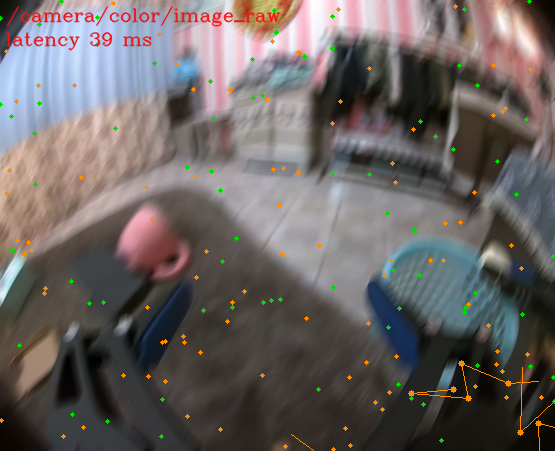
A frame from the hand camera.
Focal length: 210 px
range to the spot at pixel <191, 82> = 202.2 centimeters.
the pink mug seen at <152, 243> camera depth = 22.3 centimeters.
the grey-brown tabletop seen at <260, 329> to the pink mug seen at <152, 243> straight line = 15.8 centimeters.
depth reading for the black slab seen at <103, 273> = 21.1 centimeters.
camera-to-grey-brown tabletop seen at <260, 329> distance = 18.4 centimeters.
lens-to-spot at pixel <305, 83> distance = 146.8 centimeters.
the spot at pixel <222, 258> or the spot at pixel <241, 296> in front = The spot at pixel <241, 296>.
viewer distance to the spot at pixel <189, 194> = 40.7 centimeters.
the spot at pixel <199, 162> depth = 236.0 centimeters.
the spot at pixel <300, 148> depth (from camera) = 179.3 centimeters.
